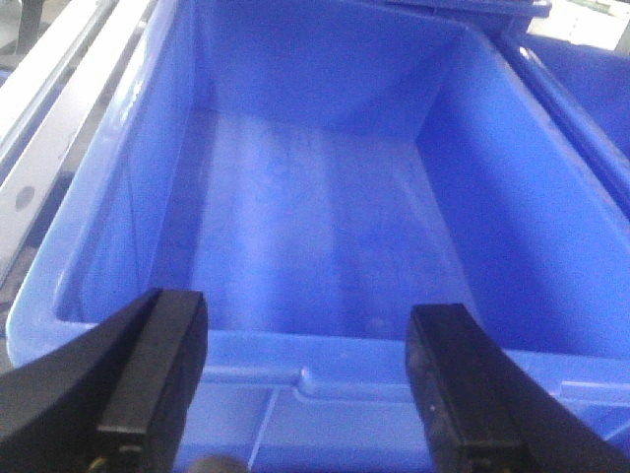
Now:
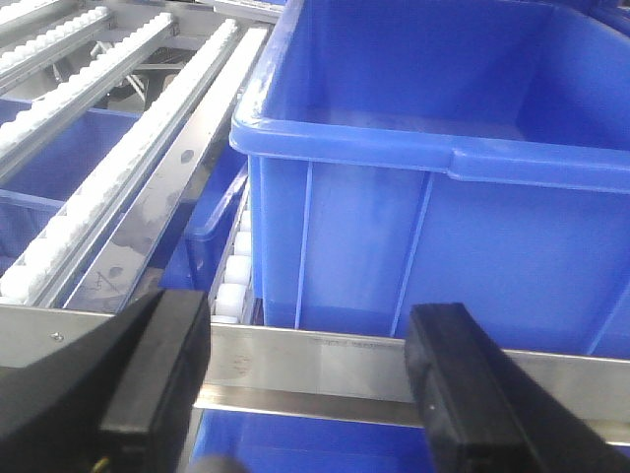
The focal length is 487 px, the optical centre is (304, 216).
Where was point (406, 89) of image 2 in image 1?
[304, 97]
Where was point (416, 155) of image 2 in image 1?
[255, 375]
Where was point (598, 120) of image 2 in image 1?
[492, 177]
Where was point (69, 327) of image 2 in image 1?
out of view
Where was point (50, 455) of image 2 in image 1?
on the gripper
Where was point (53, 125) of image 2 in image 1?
out of view
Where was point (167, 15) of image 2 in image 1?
out of view
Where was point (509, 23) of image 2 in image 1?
[417, 37]
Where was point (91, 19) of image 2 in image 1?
out of view
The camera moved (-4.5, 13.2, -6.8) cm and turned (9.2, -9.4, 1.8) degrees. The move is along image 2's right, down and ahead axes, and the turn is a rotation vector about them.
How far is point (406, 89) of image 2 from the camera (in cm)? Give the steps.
Same point in image 1: (304, 97)
Lens distortion: small
With the camera's turn undone = (304, 97) rotated by (-9.2, 9.4, -1.8) degrees = (381, 175)
Disparity in y = 175 - 89 = 86 px
Pixels from centre = 175 - 216 = -41 px
Depth = (focal length * move down - pixels from centre * move ahead) / disparity = (487 * 13.2 - (-41) * (-6.8)) / 86 = (6428.4 - 278.8) / 86 = 6149.6 / 86 = 71.5 cm
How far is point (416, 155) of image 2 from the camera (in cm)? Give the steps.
Same point in image 1: (255, 375)
Lens distortion: small
With the camera's turn undone = (255, 375) rotated by (-9.2, 9.4, -1.8) degrees = (341, 467)
Disparity in y = 467 - 155 = 312 px
Pixels from centre = 467 - 216 = 251 px
Depth = (focal length * move down - pixels from centre * move ahead) / disparity = (487 * 13.2 - 251 * (-6.8)) / 312 = (6428.4 - (-1706.8)) / 312 = 8135.2 / 312 = 26.1 cm
